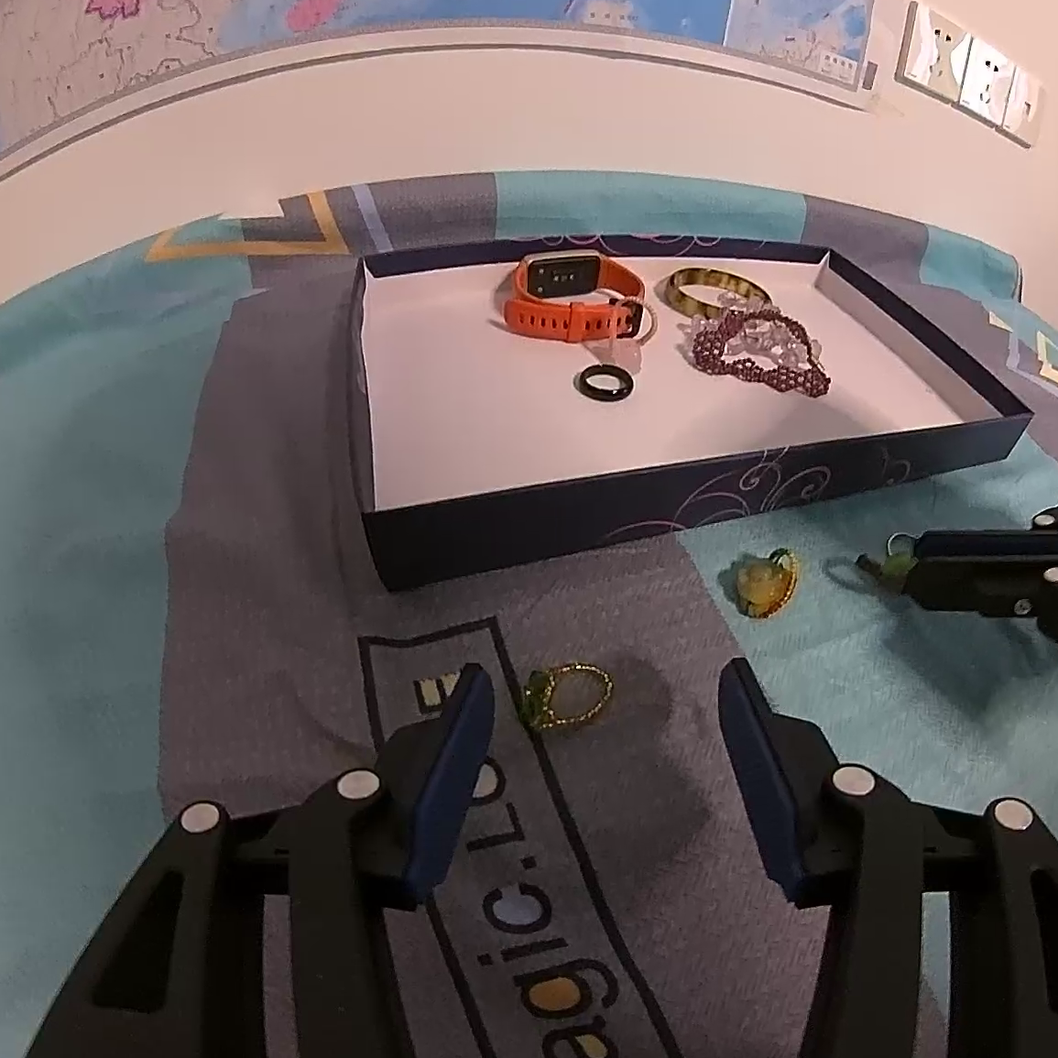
grip width for the yellow pendant (millimetres) ... 20
closest to lens, the orange watch or the dark blue tray ... dark blue tray
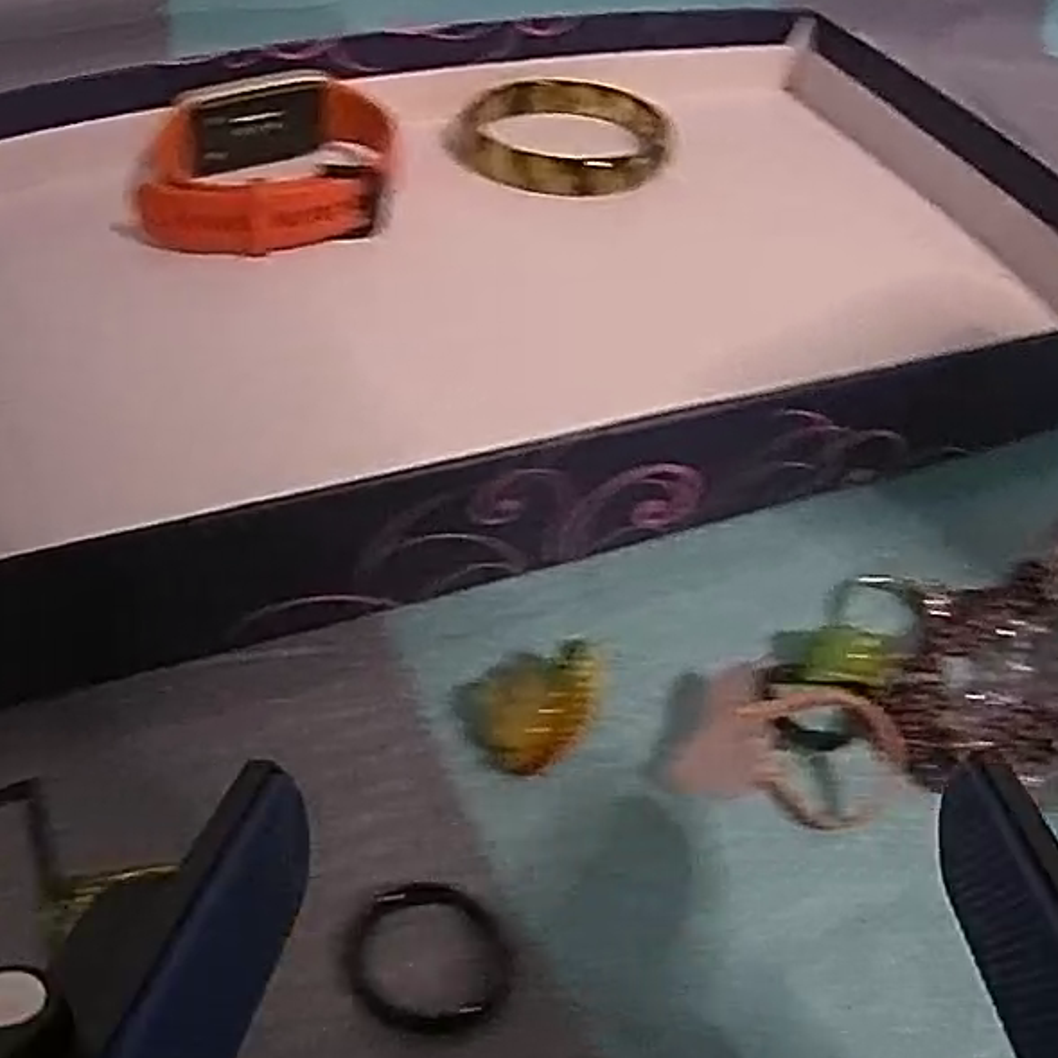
grip width for the yellow-green brooch (millimetres) ... 23
